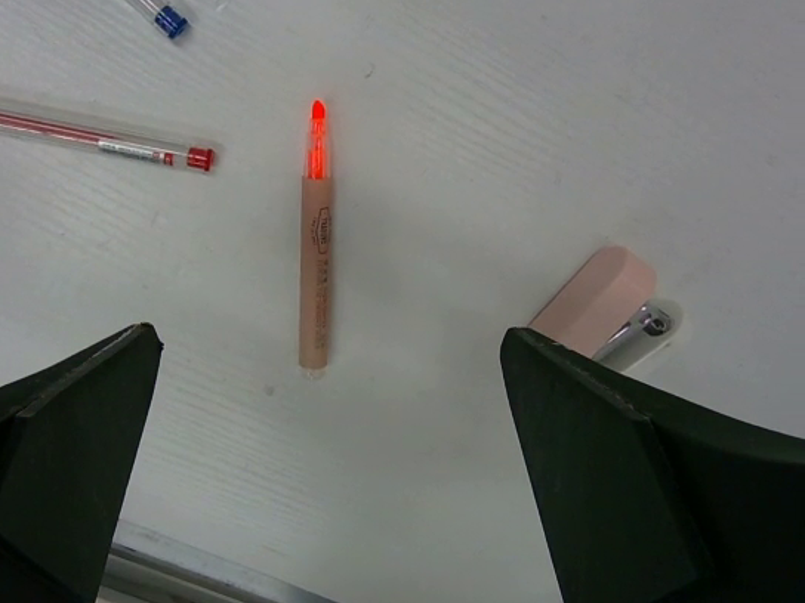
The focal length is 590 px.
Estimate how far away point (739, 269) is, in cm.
22.9
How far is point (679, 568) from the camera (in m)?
0.07
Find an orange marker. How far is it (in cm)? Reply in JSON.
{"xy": [317, 179], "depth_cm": 20.6}
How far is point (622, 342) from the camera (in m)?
0.21
